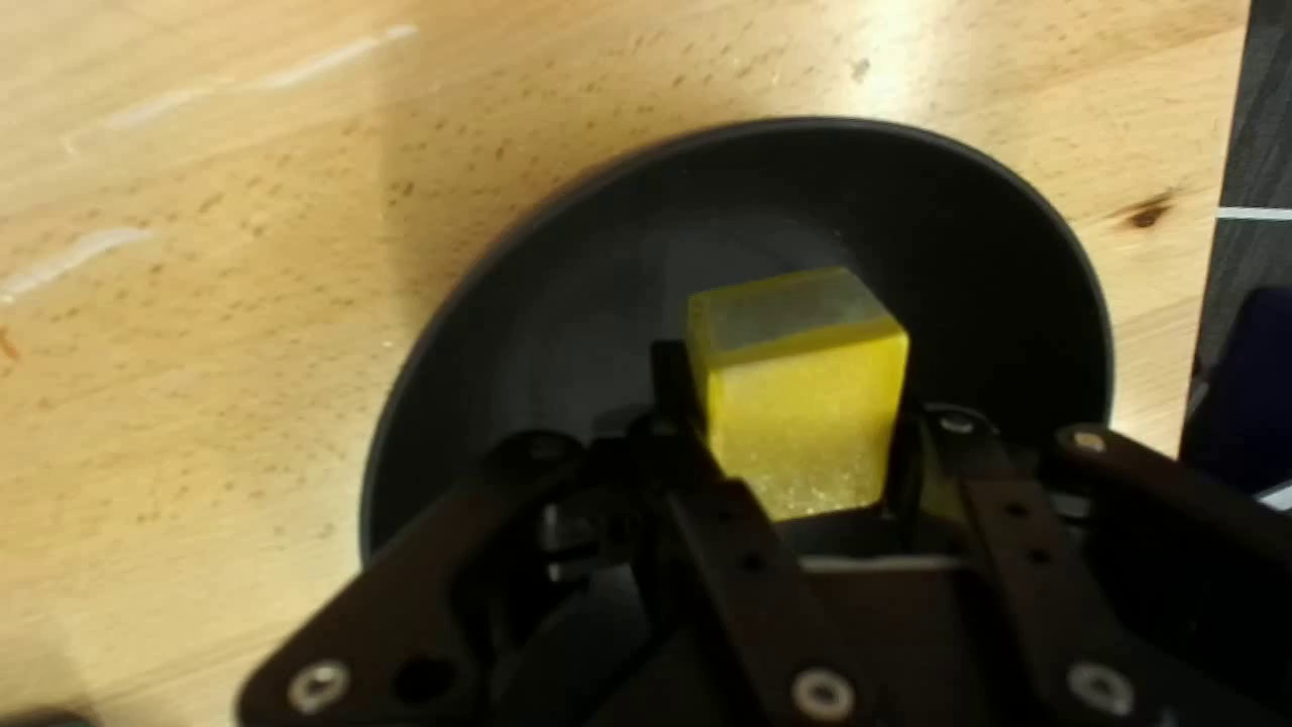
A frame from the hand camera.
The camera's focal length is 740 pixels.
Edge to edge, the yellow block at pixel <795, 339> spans 3.6 cm.
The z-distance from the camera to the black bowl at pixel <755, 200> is 18.9 cm.
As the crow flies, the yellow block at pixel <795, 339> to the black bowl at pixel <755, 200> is 6.9 cm.
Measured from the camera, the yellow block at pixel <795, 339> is 13.1 cm away.
